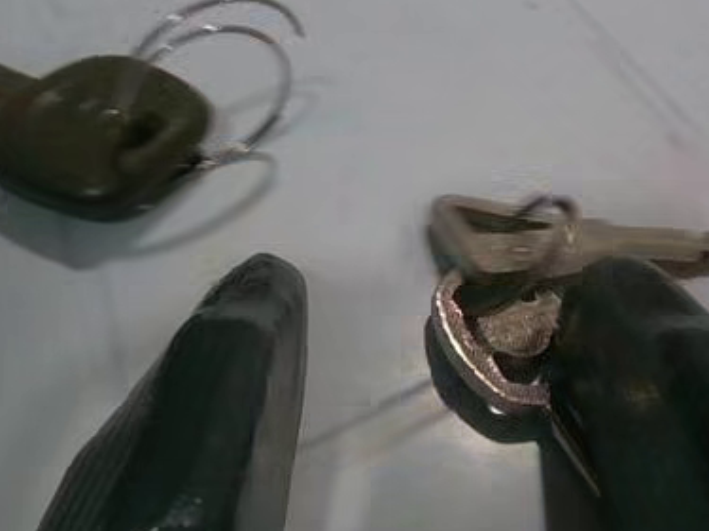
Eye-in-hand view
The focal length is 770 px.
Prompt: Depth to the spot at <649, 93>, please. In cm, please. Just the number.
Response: 14.3

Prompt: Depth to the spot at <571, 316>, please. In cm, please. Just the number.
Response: 10.4

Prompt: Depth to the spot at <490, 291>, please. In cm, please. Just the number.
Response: 11.1

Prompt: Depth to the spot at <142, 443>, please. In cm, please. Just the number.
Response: 6.5

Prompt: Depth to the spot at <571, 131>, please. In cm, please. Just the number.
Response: 13.5

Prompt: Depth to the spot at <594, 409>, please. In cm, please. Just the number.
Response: 9.5

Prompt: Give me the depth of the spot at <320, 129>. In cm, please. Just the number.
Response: 13.5

